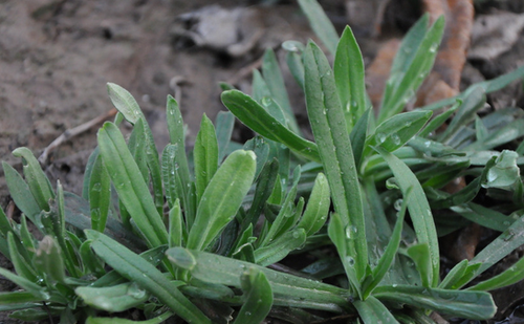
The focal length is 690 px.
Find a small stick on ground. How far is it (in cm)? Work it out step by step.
Pixel: (74, 133)
Edges: (38, 158), (115, 108)
Apparent span = √((115 − 38)² + (158 − 108)²) = 92 px
Real span ≈ 3.2 cm
Distance from the camera = focal length × real span ÷ apparent span = 690 × 3.2 ÷ 92 = 24.0 cm
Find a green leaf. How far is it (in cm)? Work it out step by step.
Pixel: (335, 149)
Edges: (310, 42), (363, 275)
Apparent span = √((363 − 310)² + (275 − 42)²) = 239 px
Real span ≈ 6.5 cm
Distance from the camera = focal length × real span ÷ apparent span = 690 × 6.5 ÷ 239 = 18.8 cm
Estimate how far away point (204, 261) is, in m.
0.169
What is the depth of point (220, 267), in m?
0.170
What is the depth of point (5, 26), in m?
0.260
